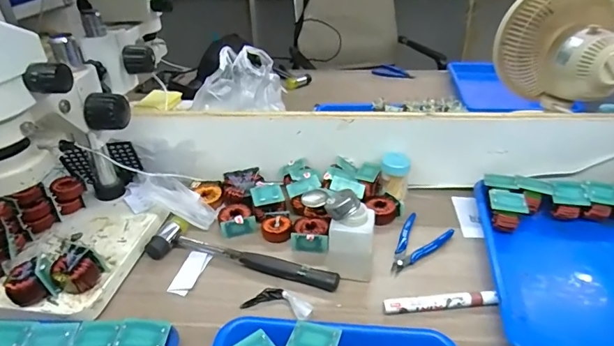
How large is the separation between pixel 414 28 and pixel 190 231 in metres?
1.88

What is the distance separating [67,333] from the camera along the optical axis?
0.42 metres

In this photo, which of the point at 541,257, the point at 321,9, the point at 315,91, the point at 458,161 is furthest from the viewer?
the point at 321,9

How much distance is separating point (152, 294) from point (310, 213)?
242mm

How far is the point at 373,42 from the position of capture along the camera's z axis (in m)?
2.09

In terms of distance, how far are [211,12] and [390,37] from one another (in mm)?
885

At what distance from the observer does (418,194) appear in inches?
27.56

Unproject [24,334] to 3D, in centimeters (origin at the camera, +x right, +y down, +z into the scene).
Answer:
(-28.8, 16.4, 42.6)

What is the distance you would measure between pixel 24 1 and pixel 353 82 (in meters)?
1.40

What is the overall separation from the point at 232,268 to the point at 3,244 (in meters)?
0.28

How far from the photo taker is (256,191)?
2.136 ft

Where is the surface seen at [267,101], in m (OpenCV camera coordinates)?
(-0.081, -0.146, 0.857)

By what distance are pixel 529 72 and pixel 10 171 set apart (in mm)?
792

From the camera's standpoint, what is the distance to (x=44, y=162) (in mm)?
467

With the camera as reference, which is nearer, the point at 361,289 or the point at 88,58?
the point at 361,289

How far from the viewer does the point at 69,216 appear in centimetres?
63.1

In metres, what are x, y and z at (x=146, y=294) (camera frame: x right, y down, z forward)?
(-0.205, 0.155, 0.534)

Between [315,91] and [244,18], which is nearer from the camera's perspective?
[315,91]

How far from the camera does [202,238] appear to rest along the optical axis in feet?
2.07

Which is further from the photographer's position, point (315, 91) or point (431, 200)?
point (315, 91)

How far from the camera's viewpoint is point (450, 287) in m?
0.53

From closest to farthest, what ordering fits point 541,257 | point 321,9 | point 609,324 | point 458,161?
point 609,324
point 541,257
point 458,161
point 321,9

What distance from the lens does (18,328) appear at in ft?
1.42
